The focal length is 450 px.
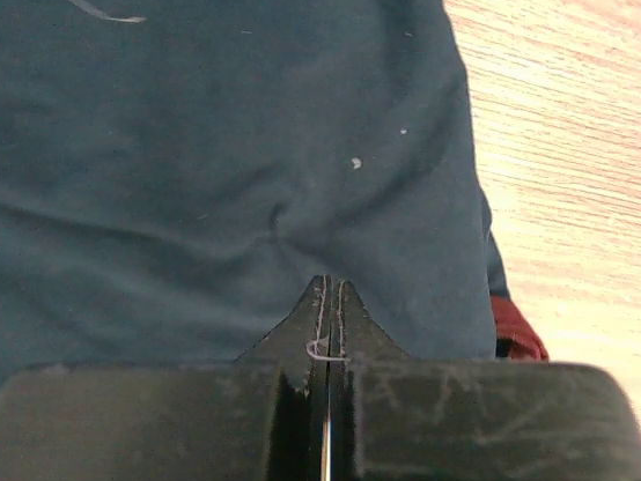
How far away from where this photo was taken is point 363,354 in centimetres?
8.7

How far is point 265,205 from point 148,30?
0.263ft

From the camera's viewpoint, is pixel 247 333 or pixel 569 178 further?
pixel 569 178

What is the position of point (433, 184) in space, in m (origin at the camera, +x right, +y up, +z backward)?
(0.049, 0.024, -0.195)

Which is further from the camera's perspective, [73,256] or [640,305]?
[640,305]

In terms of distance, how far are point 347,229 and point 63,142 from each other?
0.385 ft

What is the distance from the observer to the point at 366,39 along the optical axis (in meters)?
0.18

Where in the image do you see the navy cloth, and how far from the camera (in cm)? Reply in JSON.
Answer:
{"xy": [196, 168], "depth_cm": 18.4}

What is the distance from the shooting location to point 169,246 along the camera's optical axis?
0.625 feet

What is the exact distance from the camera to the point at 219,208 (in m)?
0.19

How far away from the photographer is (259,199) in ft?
0.63

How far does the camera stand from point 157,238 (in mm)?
189

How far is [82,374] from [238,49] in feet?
0.55

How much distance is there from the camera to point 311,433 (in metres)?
0.05

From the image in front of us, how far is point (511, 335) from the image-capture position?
0.22 meters

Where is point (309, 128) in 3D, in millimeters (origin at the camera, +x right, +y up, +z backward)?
(-4, 46, -187)

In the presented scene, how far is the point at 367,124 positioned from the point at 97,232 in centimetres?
11.9

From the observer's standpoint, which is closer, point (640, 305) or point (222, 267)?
point (222, 267)
